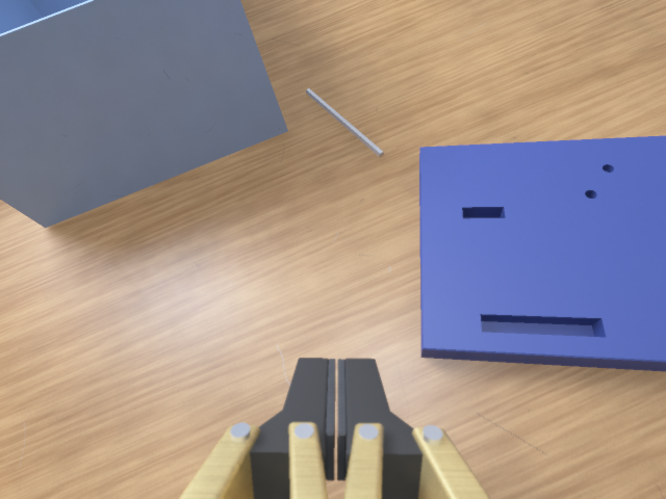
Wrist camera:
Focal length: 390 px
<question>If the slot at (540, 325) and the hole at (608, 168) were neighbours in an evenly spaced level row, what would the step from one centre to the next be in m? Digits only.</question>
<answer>0.088</answer>
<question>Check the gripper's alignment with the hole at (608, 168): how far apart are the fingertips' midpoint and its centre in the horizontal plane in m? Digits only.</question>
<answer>0.158</answer>
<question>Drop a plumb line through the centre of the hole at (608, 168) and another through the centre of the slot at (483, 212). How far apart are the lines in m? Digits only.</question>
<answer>0.062</answer>
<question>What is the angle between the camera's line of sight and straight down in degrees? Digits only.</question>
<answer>30</answer>
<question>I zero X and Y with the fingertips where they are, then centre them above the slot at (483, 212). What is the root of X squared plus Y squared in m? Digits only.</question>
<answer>0.102</answer>
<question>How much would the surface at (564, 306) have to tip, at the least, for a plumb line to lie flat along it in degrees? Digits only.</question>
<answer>90</answer>
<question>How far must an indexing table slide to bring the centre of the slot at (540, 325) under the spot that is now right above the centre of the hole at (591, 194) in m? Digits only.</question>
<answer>0.070</answer>
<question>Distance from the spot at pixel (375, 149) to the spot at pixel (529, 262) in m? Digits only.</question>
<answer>0.107</answer>
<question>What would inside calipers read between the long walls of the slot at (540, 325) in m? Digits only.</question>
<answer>0.008</answer>
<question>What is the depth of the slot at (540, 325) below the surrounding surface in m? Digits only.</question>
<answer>0.009</answer>
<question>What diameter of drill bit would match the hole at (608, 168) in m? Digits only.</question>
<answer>0.005</answer>
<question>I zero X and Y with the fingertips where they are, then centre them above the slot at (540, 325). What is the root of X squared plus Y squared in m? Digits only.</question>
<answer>0.081</answer>
